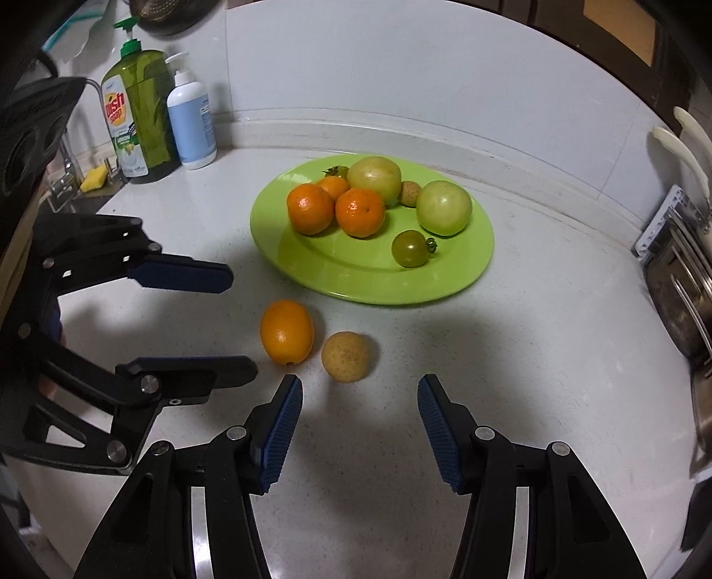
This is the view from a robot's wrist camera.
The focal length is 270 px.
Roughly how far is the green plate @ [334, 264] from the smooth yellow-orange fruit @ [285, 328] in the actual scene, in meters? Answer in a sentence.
Taking depth into account, the green plate @ [334, 264] and the smooth yellow-orange fruit @ [285, 328] are 0.072m apart.
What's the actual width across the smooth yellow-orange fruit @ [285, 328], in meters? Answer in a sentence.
The smooth yellow-orange fruit @ [285, 328] has a width of 0.031m.
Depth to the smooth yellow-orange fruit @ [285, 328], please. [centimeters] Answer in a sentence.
The z-distance from the camera to the smooth yellow-orange fruit @ [285, 328] is 14.6cm.
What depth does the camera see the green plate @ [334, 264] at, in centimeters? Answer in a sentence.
Looking through the camera, the green plate @ [334, 264] is about 19.9cm away.
